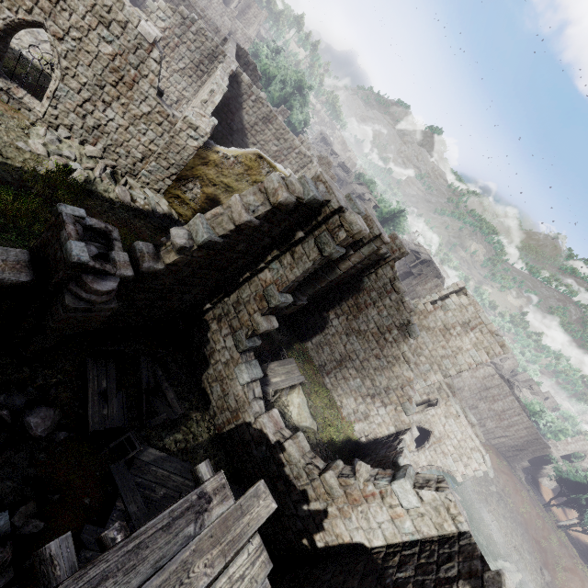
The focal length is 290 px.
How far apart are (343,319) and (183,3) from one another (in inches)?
1496

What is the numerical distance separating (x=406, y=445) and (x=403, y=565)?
8862mm

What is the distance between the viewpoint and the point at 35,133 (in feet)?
40.8

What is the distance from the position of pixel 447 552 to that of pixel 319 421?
30.3 feet

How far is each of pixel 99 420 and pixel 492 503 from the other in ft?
151

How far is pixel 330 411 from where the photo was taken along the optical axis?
16.9m

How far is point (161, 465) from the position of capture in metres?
8.36

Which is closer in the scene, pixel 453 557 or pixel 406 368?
pixel 453 557

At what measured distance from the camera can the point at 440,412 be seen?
20.1m

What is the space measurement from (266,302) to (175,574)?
7.42 m

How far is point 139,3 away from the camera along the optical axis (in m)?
30.8

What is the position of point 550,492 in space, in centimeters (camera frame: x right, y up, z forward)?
(4779, -3702, 5472)

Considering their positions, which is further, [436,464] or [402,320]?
[436,464]

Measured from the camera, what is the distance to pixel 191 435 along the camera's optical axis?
9.83m

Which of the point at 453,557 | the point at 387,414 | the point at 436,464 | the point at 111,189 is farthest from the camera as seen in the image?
the point at 436,464

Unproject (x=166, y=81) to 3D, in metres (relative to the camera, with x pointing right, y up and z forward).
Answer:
(-8.71, 14.56, 20.12)

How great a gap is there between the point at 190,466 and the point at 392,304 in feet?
41.2

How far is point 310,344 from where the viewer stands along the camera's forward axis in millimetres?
19188

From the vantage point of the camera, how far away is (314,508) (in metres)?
8.74

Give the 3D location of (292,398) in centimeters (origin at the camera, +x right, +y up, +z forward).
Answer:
(-7, -527, 1487)

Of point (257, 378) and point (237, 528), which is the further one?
point (257, 378)

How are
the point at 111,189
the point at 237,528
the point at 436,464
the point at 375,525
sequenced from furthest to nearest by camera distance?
1. the point at 436,464
2. the point at 111,189
3. the point at 375,525
4. the point at 237,528

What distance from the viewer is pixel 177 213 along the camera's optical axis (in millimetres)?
16562
